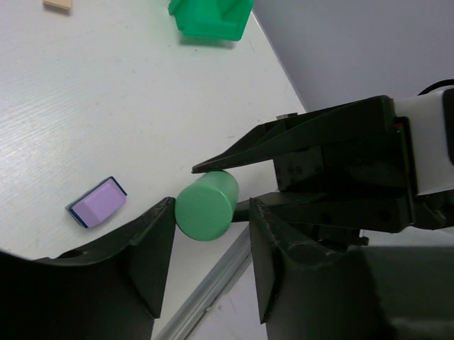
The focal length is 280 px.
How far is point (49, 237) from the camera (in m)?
0.320
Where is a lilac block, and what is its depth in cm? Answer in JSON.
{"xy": [93, 208], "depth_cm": 28.9}
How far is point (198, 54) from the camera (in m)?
0.483
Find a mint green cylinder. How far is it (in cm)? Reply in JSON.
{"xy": [206, 205], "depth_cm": 13.6}
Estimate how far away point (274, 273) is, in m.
0.080
